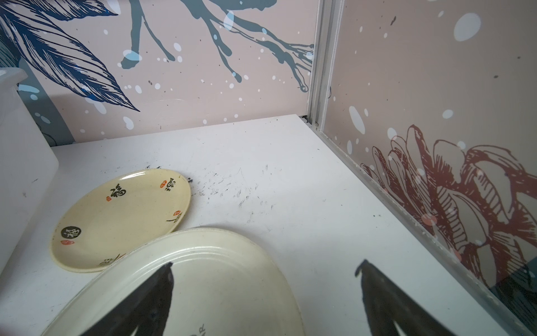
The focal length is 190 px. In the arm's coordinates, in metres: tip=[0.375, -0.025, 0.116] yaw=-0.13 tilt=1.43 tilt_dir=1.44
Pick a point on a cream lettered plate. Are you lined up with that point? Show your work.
Cream lettered plate: pixel (135, 208)
Going straight down, the gripper lands: below the picture
Offset right in the picture ≈ -0.185 m
Offset up in the picture ≈ 0.138 m
Picture right, in the arm's axes = (cos(yaw), sin(yaw)) = (cos(-0.13), sin(-0.13)) = (0.992, -0.130)
Picture up, in the arm's axes = (-sin(yaw), cos(yaw)) = (0.130, 0.992)
Move = offset right · picture right + offset up · picture up = -0.185 · (0.992, -0.130) + 0.138 · (0.130, 0.992) = (-0.166, 0.161) m
Target = tip + move = (0.375, -0.025) + (-0.166, 0.161) = (0.209, 0.136) m
Distance to move = √((-0.166)² + 0.161²) = 0.231 m
Lined up (within 0.02 m)? 0.231 ≥ 0.02, so no
